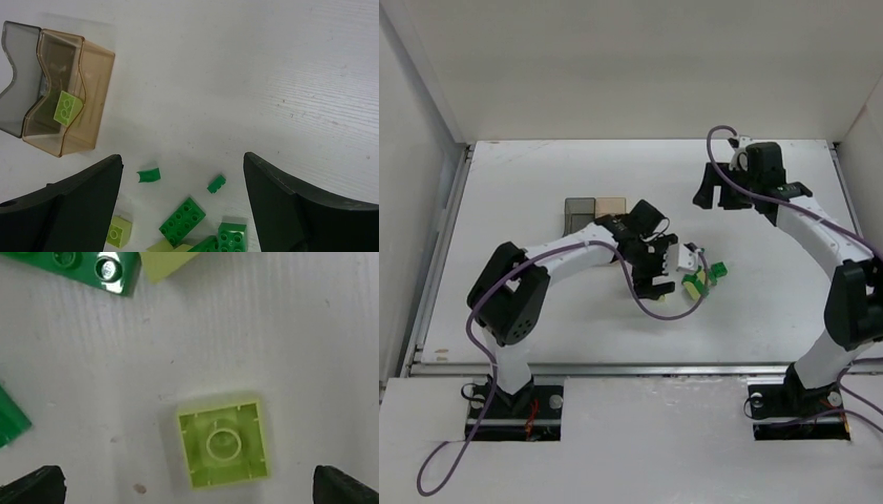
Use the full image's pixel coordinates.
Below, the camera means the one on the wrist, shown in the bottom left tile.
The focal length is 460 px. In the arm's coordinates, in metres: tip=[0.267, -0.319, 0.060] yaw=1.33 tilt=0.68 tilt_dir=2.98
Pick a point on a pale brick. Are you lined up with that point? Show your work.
Pale brick: at (223, 444)
Going straight down, the gripper lands at: (192, 452)
Error right in the image ~ 0.011 m
Error up in the image ~ 0.004 m
Image right, in the arm's axes = (cos(yaw), sin(yaw)) = (cos(1.33), sin(1.33)) = (0.238, 0.971)
Image up, in the arm's axes = (-sin(yaw), cos(yaw)) = (-0.971, 0.238)
Move = error right * image right + error up * image up = 0.011 * (0.238, 0.971) + 0.004 * (-0.971, 0.238) = (-0.001, 0.012) m
New position = tip + move = (0.267, -0.319) + (-0.001, 0.012) = (0.266, -0.307) m
Length of the move = sqrt((-0.001)**2 + 0.012**2) = 0.012 m
Lined up (within 0.02 m)? 0.012 < 0.02, so yes
